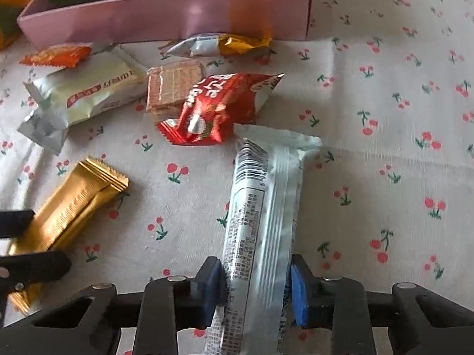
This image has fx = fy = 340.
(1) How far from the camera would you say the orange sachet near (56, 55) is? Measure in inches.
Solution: 7.9 inches
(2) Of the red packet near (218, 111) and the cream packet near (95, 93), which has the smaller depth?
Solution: the red packet
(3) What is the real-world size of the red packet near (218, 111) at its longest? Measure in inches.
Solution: 2.7 inches
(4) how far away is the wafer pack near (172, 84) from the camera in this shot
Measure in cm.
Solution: 20.4 centimeters
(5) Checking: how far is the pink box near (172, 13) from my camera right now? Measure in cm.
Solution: 22.5 centimeters
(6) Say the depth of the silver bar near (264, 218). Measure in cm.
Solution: 13.6 centimeters
